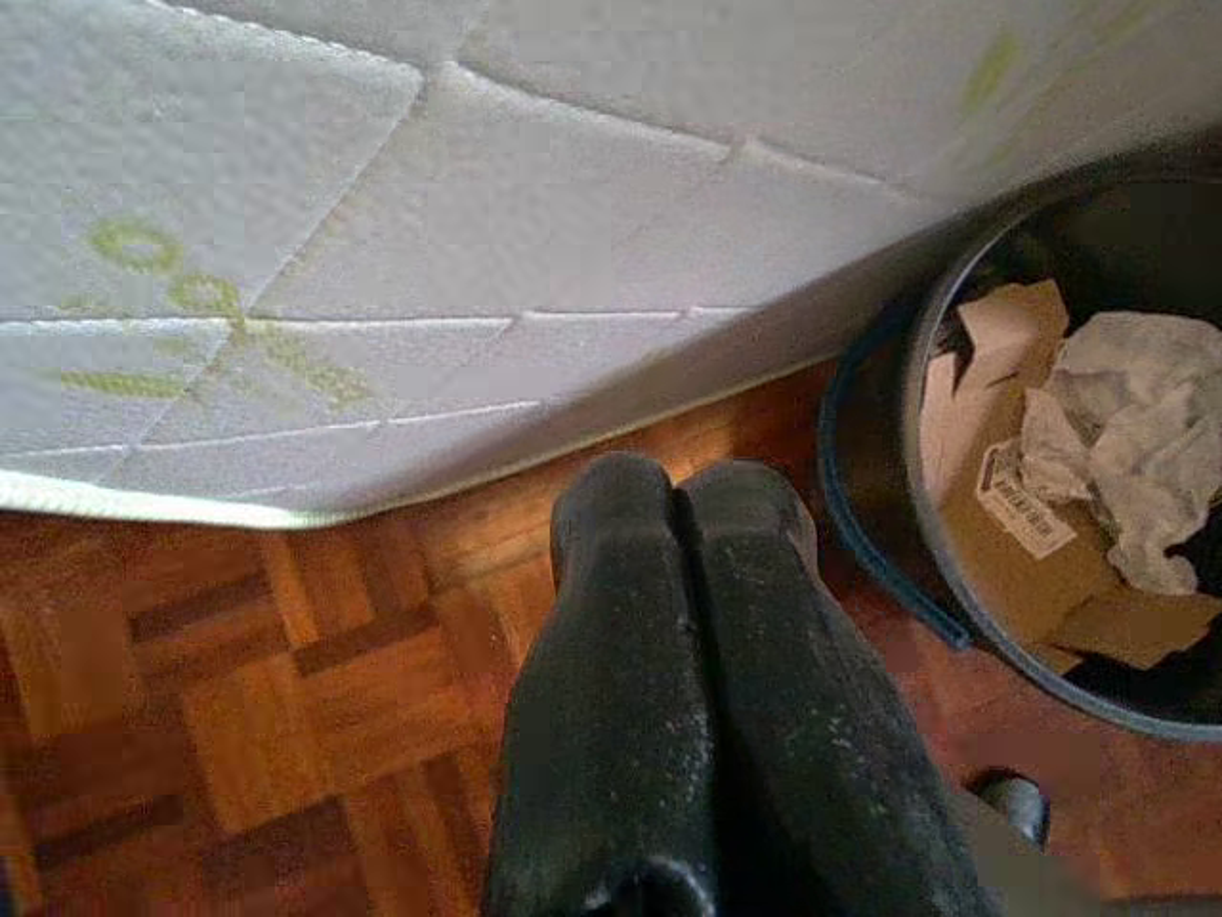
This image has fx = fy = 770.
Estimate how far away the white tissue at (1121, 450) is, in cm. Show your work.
True size: about 16.8 cm
Opposite edges: (1121, 312), (1121, 572)
Apparent size = 572 - 312 = 260 px
Depth = focal length * true size / apparent size = 770 * 16.8 / 260 = 49.8 cm
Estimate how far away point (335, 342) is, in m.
0.23
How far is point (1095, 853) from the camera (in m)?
0.64
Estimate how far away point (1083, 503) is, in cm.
53.1
